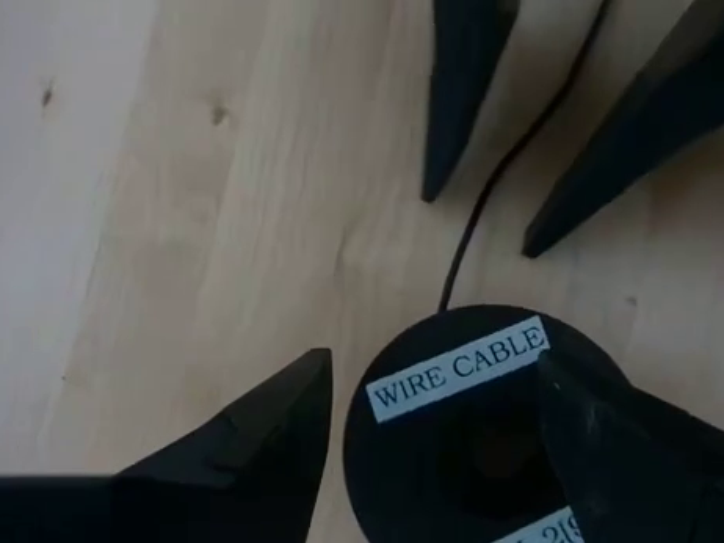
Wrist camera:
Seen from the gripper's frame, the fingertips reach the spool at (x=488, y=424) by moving 1.3 centimeters to the right, 1.5 centimeters down and 0.4 centimeters forward.
